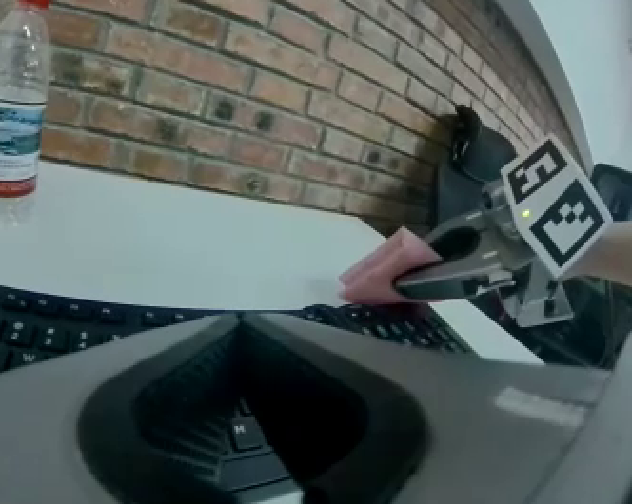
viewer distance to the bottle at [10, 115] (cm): 12.4
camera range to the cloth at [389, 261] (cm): 28.8
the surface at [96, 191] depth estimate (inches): 11.9
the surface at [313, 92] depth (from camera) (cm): 48.1
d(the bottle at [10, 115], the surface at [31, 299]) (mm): 155
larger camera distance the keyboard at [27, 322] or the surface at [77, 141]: surface at [77, 141]
